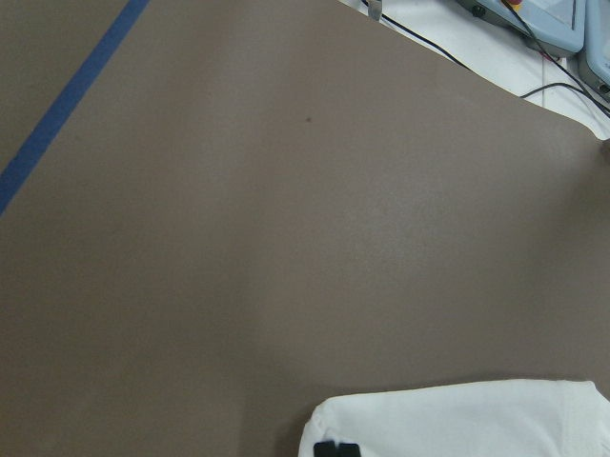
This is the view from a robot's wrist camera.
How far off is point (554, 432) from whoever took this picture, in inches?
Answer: ~9.9 in
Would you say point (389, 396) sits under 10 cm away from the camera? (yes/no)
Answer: no
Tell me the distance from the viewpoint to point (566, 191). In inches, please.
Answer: ~13.2 in
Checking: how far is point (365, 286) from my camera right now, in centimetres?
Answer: ~24.5 cm
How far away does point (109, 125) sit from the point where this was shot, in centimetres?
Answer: ~22.9 cm
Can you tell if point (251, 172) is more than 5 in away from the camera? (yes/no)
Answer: yes
